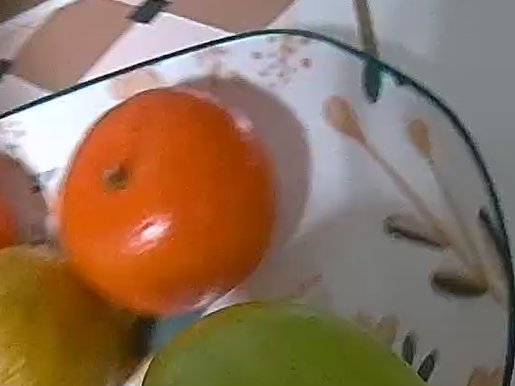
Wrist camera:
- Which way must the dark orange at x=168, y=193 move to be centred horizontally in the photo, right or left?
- Right
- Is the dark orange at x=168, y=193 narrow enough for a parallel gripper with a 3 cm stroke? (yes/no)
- No
